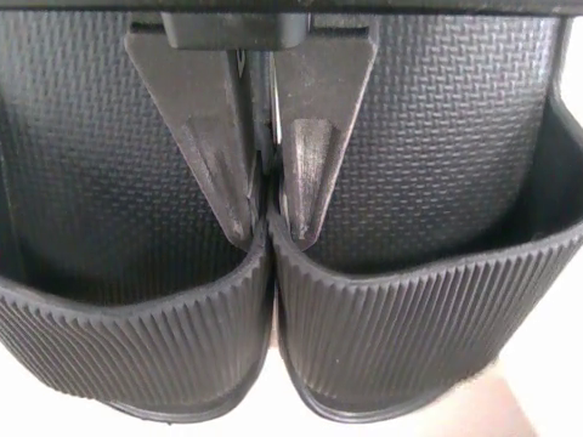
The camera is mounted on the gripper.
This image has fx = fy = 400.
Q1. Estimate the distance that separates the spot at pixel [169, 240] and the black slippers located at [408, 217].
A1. The 3D distance between the spot at pixel [169, 240] and the black slippers located at [408, 217] comes to 3.4 in.

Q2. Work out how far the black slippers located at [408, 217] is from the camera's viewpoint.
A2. Along the camera's viewing axis, the black slippers located at [408, 217] are 5.6 in out.

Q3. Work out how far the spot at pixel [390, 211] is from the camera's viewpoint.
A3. The camera is separated from the spot at pixel [390, 211] by 5.5 in.

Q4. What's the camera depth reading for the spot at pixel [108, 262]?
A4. The distance between the camera and the spot at pixel [108, 262] comes out to 5.6 in.

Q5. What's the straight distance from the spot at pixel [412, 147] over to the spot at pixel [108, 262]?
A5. From the spot at pixel [412, 147] to the spot at pixel [108, 262] it is 4.4 in.

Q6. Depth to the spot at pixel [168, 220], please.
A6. The camera is separated from the spot at pixel [168, 220] by 5.4 in.

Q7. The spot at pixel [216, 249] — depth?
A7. The camera sees the spot at pixel [216, 249] at a depth of 5.6 in.

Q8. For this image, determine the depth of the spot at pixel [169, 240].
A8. Seen from the camera, the spot at pixel [169, 240] lies at a depth of 5.5 in.

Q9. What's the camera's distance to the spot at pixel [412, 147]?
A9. By my estimate, the spot at pixel [412, 147] is 5.0 in from the camera.

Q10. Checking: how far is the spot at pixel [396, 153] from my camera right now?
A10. The camera sees the spot at pixel [396, 153] at a depth of 5.1 in.

